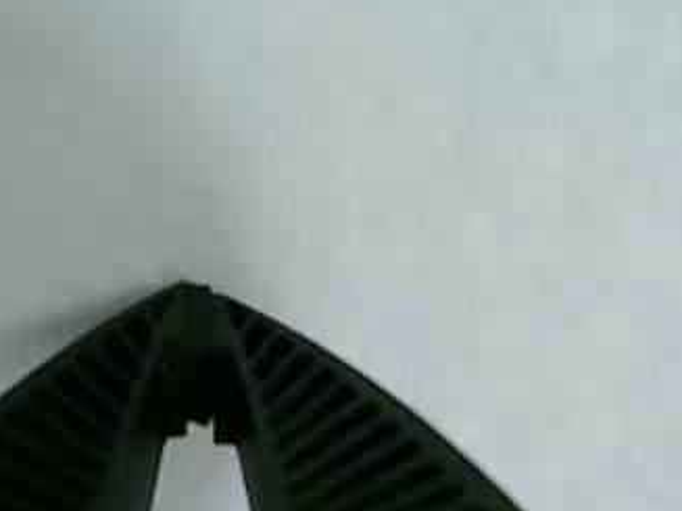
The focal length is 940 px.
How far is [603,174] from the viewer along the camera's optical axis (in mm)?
130

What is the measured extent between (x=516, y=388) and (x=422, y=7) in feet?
0.179

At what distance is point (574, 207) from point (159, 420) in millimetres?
62

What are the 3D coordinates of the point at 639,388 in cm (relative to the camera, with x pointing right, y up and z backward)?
(4.2, -1.8, -13.8)

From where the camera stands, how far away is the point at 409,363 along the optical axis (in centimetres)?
13.3

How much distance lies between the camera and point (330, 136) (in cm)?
12.4

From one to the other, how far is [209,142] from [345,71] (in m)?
0.020

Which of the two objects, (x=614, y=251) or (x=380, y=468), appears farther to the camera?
(x=614, y=251)

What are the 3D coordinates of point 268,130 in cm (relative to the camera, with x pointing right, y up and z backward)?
(-1.0, 1.6, -12.3)

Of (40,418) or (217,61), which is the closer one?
(40,418)

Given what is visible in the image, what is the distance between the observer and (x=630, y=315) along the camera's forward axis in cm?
13.6

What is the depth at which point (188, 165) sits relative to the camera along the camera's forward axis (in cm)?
12.3

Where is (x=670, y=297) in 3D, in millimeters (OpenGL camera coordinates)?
(45, -6, -135)

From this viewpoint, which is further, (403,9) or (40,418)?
(403,9)

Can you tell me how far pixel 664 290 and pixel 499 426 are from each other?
0.097 ft

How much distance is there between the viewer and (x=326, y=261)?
128 millimetres

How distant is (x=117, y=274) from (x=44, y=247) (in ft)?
0.034

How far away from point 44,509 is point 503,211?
7.2 centimetres

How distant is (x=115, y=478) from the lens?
0.092m

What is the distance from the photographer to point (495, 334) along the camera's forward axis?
5.27 inches

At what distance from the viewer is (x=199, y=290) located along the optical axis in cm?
12.3
